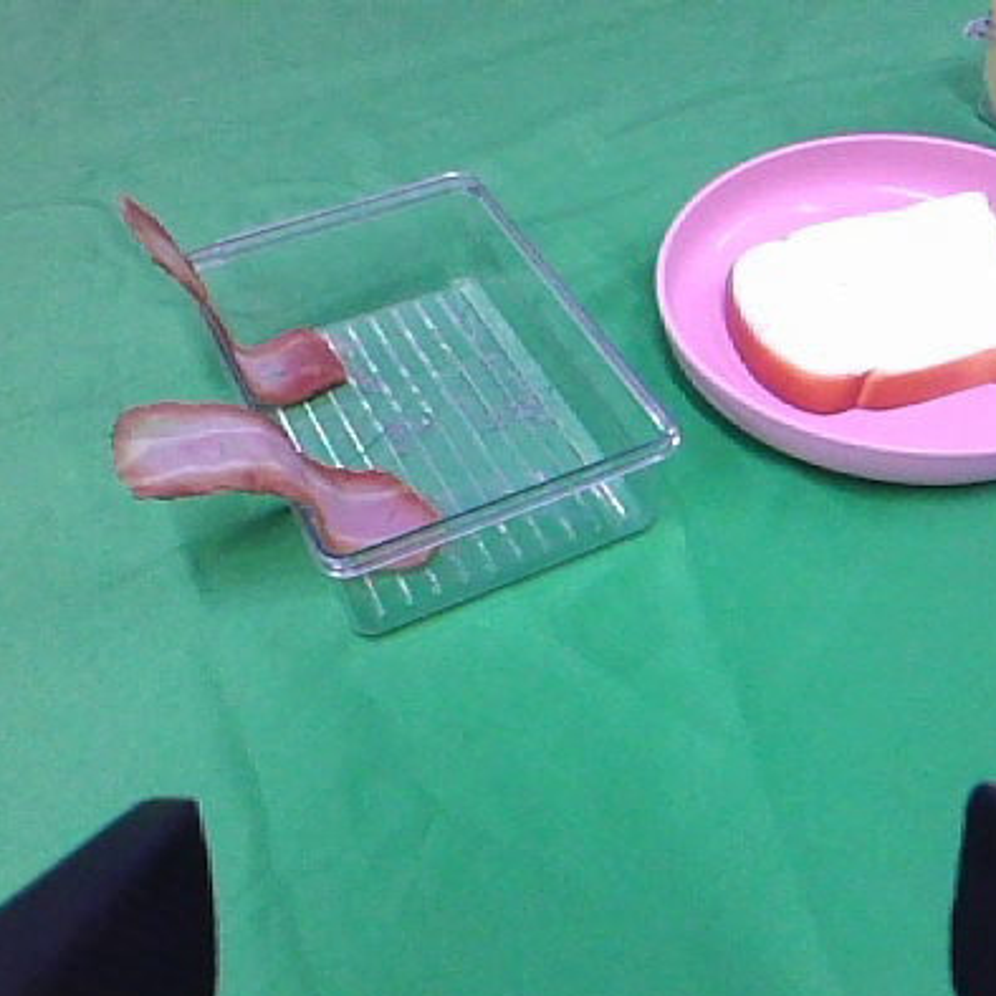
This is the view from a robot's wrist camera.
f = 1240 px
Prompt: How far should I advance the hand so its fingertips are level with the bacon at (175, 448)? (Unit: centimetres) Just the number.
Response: 29.1

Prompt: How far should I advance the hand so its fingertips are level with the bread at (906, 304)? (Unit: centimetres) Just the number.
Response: 41.3

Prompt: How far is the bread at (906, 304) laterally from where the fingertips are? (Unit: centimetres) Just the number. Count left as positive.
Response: -14.0

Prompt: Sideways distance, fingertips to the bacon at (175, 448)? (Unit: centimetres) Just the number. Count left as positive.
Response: +12.7

